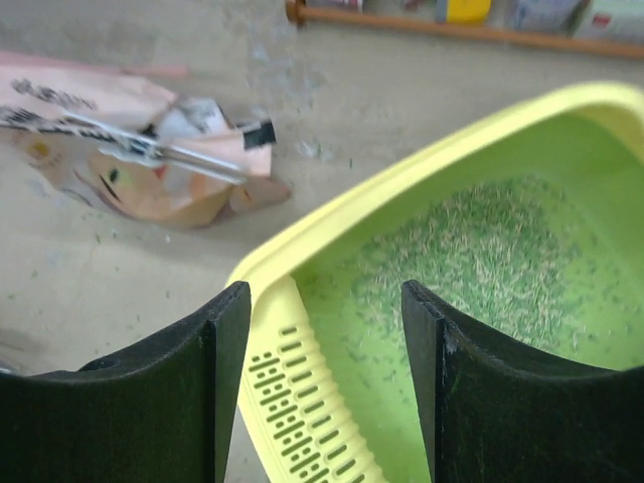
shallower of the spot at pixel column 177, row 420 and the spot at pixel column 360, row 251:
The spot at pixel column 177, row 420
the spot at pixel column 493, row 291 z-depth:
342 millimetres
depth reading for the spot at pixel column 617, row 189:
320 millimetres
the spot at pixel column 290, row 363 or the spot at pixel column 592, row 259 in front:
The spot at pixel column 290, row 363
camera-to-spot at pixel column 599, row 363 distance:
340 millimetres
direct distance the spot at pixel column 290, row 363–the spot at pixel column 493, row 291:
184 millimetres
